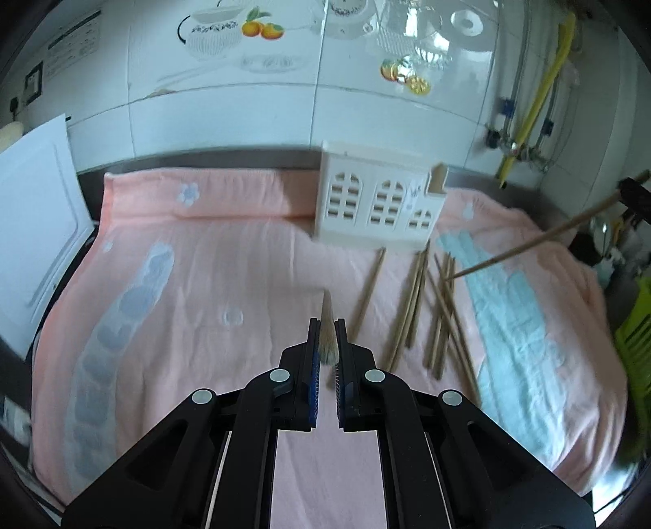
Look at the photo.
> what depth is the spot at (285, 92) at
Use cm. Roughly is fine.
32
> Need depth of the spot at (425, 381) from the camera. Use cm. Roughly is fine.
23
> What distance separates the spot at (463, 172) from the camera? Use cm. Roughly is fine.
45
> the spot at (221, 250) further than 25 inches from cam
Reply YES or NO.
NO
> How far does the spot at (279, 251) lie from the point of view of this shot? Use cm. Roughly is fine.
35
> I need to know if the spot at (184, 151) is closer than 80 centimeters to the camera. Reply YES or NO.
YES
